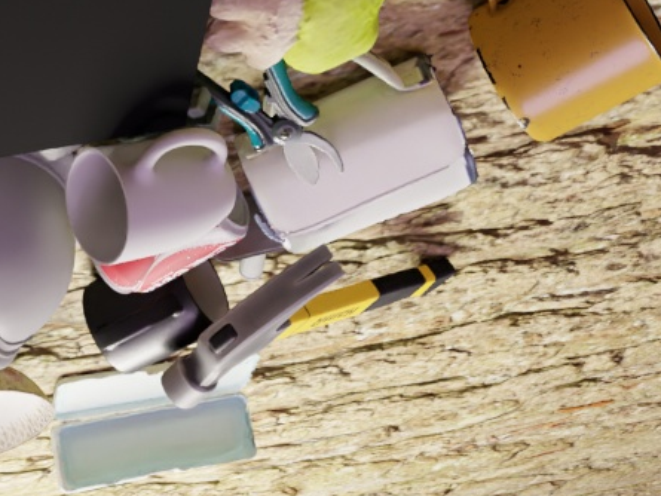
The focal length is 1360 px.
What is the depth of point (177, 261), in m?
0.932
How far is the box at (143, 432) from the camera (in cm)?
127.4
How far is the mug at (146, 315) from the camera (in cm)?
103.2
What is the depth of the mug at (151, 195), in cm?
82.4
